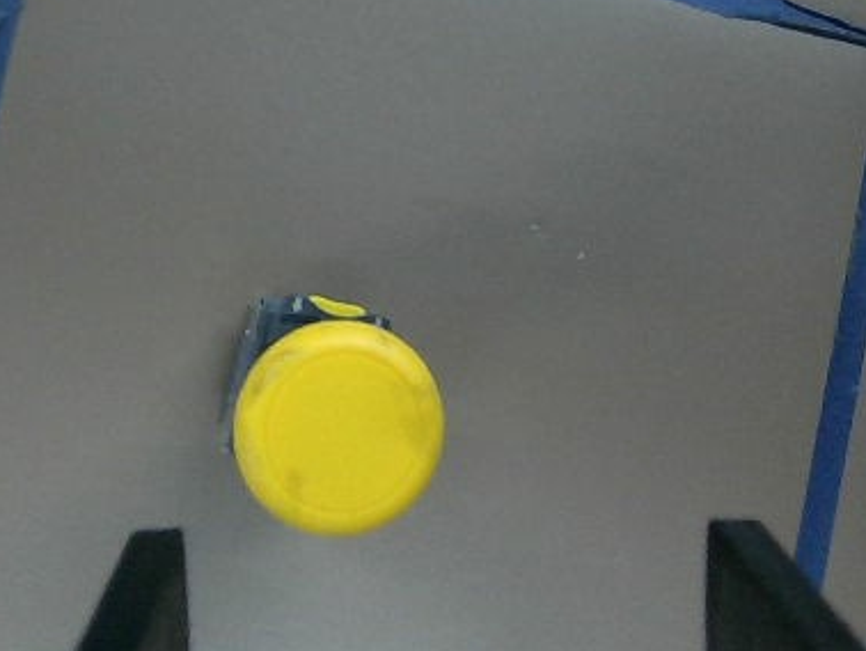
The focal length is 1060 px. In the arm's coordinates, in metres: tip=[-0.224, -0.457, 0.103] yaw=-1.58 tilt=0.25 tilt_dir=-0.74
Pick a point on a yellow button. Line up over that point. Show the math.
Yellow button: at (340, 411)
Going straight down, the gripper lands at: (402, 527)
Offset right in the image ≈ -0.011 m
Offset up in the image ≈ 0.021 m
Image right, in the arm's axes = (cos(yaw), sin(yaw)) = (cos(-1.58), sin(-1.58)) = (-0.009, -1.000)
Image up, in the arm's axes = (-sin(yaw), cos(yaw)) = (1.000, -0.009)
Move = offset right · image right + offset up · image up = -0.011 · (-0.009, -1.000) + 0.021 · (1.000, -0.009) = (0.021, 0.011) m
Target = tip + move = (-0.224, -0.457) + (0.021, 0.011) = (-0.203, -0.446) m
Distance to move = √(0.021² + 0.011²) = 0.024 m
Lined up before the move (within 0.02 m)? 0.024 ≥ 0.02, so no
